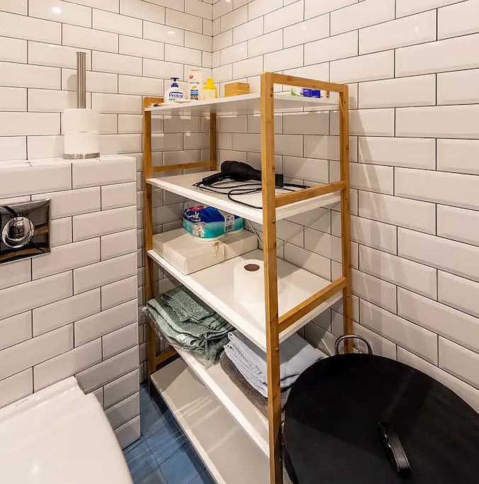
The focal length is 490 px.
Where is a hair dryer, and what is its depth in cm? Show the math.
Position in the image: (238, 174)
Edges: (203, 178), (282, 175)
Size in the image = sqrt((282 - 203)^2 + (178 - 175)^2) = 79 px
Real size: about 21.4 cm
Depth = focal length * real size / size in the image = 490 * 21.4 / 79 = 132.7 cm
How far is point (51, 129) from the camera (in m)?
1.306
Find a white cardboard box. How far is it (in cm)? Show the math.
Position in the image: (201, 248)
Edges: (156, 251), (256, 245)
Size in the image = sqrt((256 - 156)^2 + (251 - 245)^2) = 100 px
Real size: about 29.2 cm
Depth = focal length * real size / size in the image = 490 * 29.2 / 100 = 143.1 cm
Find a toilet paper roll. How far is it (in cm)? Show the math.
Position in the image: (249, 281)
Edges: (248, 259), (249, 303)
Size in the image = sqrt((249 - 248)^2 + (303 - 259)^2) = 44 px
Real size: about 11.7 cm
Depth = focal length * real size / size in the image = 490 * 11.7 / 44 = 130.3 cm
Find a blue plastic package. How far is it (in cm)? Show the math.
Position in the image: (209, 222)
Edges: (183, 219), (242, 224)
Size in the image = sqrt((242 - 183)^2 + (224 - 219)^2) = 59 px
Real size: about 18.3 cm
Depth = focal length * real size / size in the image = 490 * 18.3 / 59 = 152.0 cm
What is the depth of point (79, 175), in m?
1.199
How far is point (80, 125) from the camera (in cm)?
124.7
